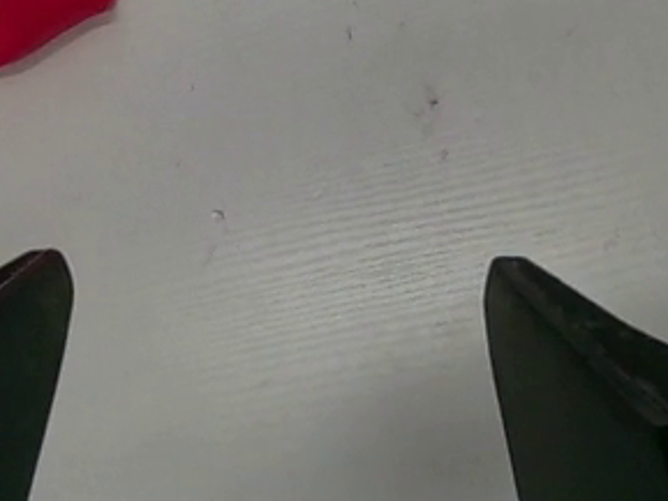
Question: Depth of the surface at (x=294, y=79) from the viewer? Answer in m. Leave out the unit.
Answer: 0.362

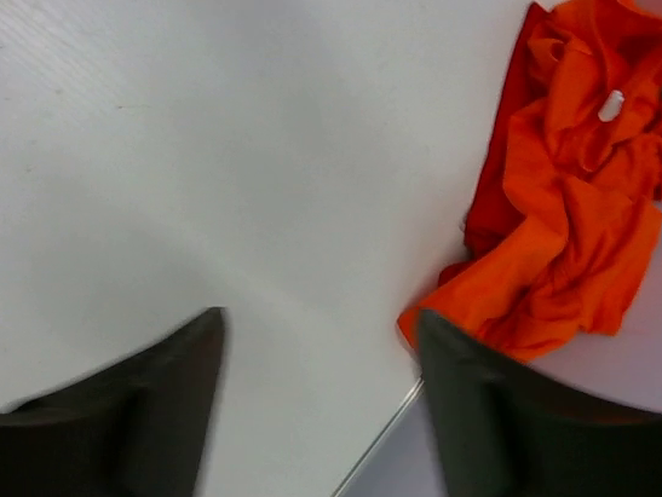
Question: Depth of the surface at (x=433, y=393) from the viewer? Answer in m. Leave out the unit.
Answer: 0.127

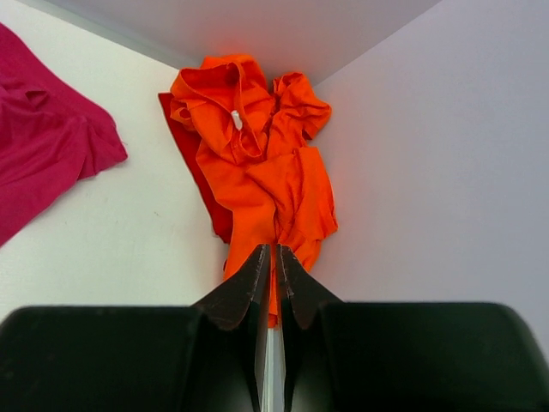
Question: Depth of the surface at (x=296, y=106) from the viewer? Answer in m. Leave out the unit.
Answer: 0.582

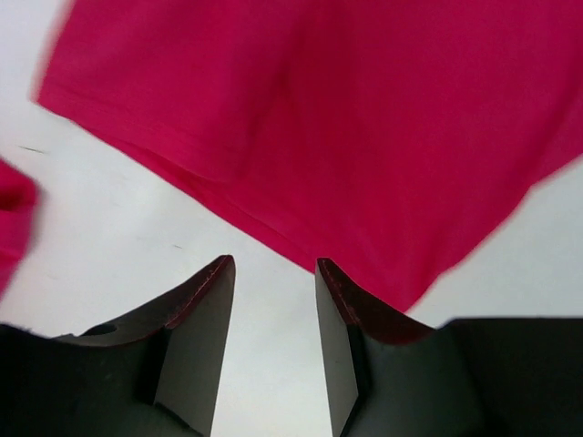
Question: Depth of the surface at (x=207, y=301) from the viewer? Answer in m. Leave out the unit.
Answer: 0.101

